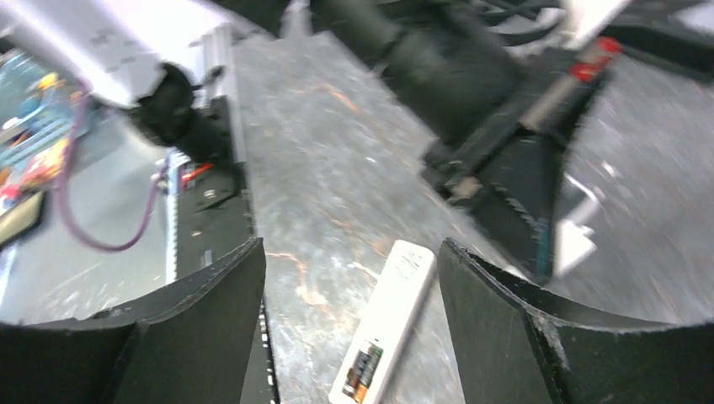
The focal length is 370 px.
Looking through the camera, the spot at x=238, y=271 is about 113 mm away.
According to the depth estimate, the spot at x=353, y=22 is 171 mm from the camera.
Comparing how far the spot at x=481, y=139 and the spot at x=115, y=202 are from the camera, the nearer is the spot at x=481, y=139.
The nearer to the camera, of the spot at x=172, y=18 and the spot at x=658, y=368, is the spot at x=658, y=368.
